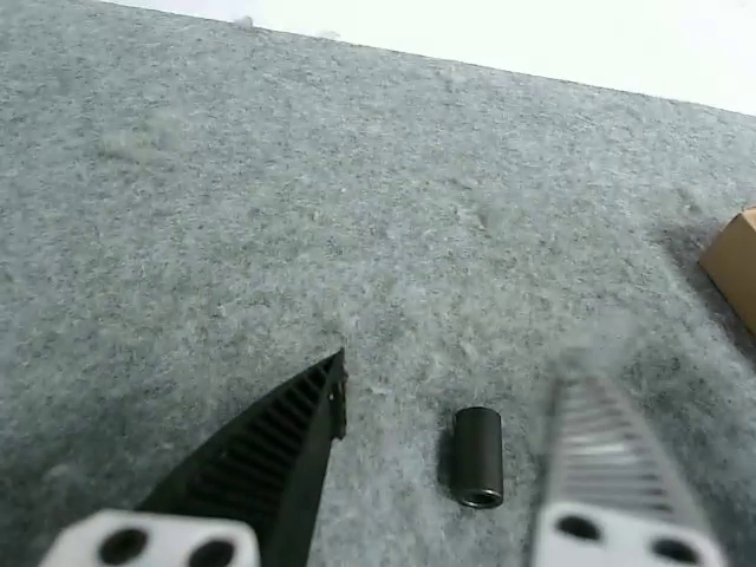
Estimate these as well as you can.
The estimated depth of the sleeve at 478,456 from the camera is 19.0 cm.
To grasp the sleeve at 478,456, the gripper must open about 1.8 cm.
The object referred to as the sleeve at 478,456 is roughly 3.6 cm long.
